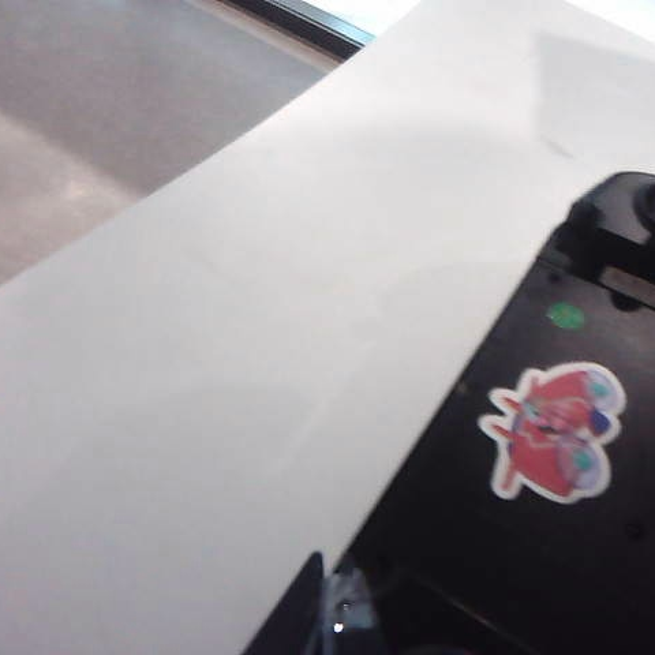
fingers to the remote control at (594, 491) how far
A: 84 mm
B: 127 mm
=> A
Is the gripper pointing at the red sticker at (553, 431) tightly enough, meaning within 40 mm?
A: Yes
B: No
=> B
Ignoring left-right and up-down, how far ahead of the fingers along the approach axis is the red sticker at (553, 431)?
A: 135 mm
B: 66 mm
=> B
